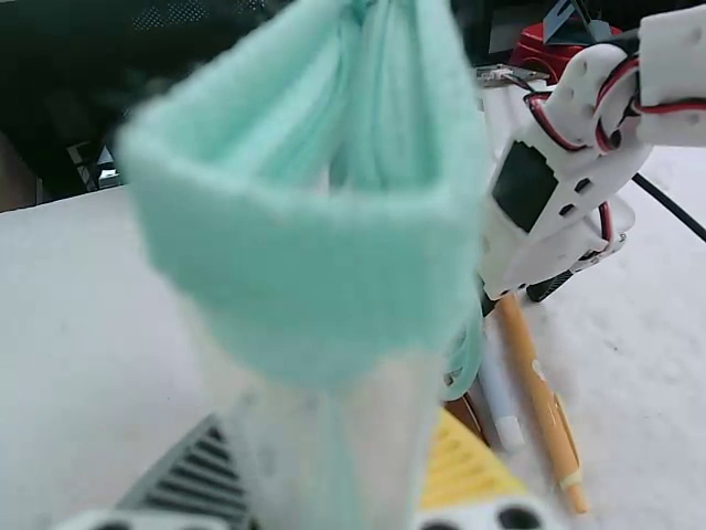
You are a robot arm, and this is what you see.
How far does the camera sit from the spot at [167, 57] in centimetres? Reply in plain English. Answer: Close to 50.6 centimetres.
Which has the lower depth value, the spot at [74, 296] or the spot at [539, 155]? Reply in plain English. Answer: Pretty sure it's the spot at [539, 155].
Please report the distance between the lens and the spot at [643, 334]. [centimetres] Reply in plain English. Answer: Close to 28.4 centimetres.
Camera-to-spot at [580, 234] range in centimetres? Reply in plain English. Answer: 22.8 centimetres, roughly.
